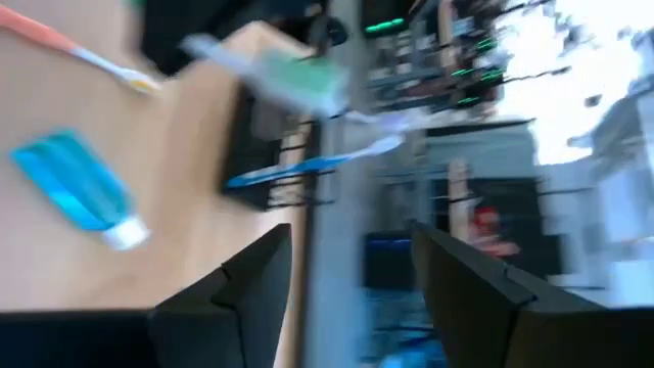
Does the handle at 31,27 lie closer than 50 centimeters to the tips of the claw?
Yep
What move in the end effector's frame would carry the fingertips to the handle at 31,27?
19.5 centimeters left, then 7.4 centimeters up, then 13.0 centimeters forward
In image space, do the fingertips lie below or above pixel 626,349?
Above
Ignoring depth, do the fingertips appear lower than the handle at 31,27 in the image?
Yep
